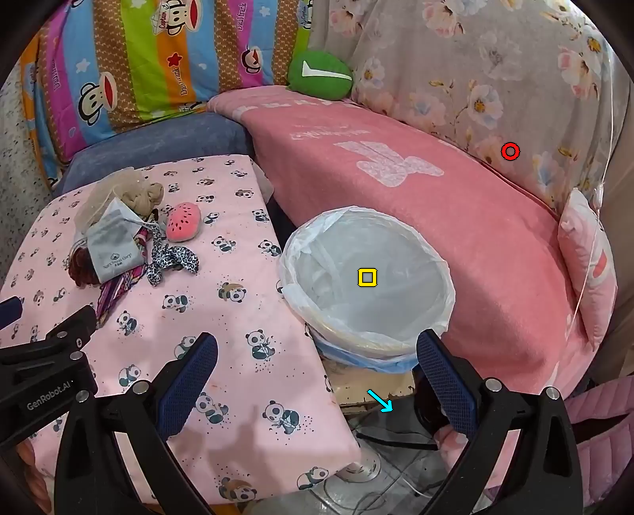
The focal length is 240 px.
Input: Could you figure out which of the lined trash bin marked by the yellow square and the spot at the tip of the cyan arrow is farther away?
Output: The spot at the tip of the cyan arrow.
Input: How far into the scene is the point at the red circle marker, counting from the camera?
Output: Approximately 0.626 m.
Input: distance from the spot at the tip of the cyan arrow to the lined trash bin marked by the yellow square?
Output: Approximately 0.715 m.
